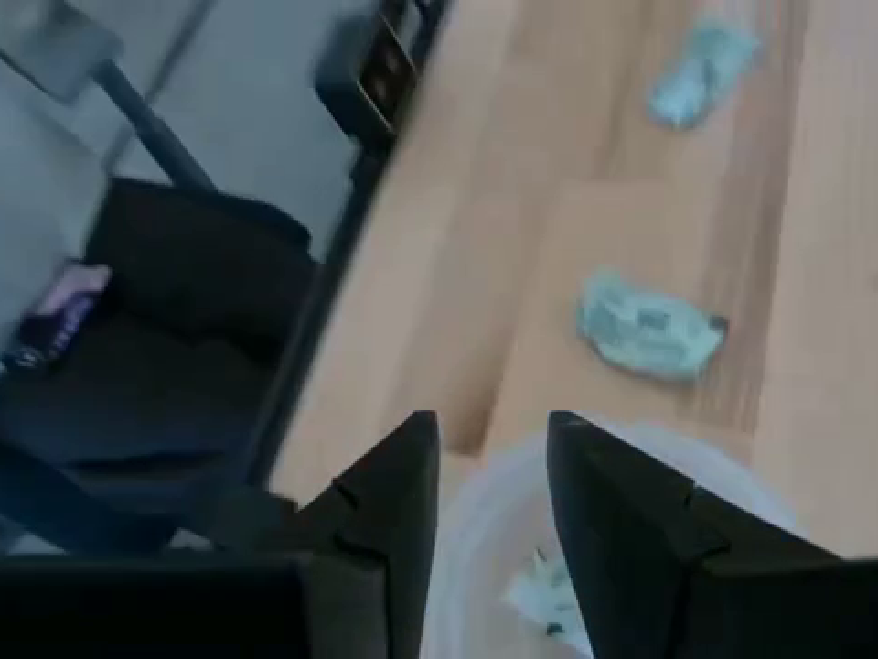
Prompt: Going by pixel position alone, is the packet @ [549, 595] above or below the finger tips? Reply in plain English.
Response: In the photo, the packet @ [549, 595] is below the finger tips.

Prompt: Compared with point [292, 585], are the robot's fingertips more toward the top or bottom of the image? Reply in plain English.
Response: The robot's fingertips are closer to the top edge than point [292, 585].

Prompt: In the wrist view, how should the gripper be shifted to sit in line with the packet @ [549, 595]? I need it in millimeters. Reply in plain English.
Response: To point right at the packet @ [549, 595], I need to shift 29 millimeters right and 100 millimeters down.

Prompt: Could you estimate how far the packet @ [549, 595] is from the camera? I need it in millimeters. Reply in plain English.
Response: The packet @ [549, 595] sits 202 millimeters from the camera.

